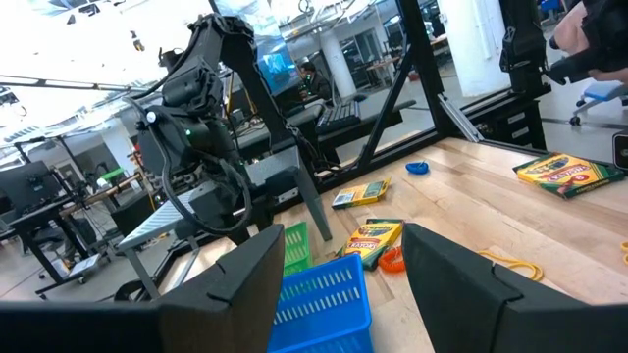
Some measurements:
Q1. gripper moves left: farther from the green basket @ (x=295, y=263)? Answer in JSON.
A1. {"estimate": false}

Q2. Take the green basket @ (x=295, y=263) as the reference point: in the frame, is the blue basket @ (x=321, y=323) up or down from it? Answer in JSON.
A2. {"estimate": "down"}

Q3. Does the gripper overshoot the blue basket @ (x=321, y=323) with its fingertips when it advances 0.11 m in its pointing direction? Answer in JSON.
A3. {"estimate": false}

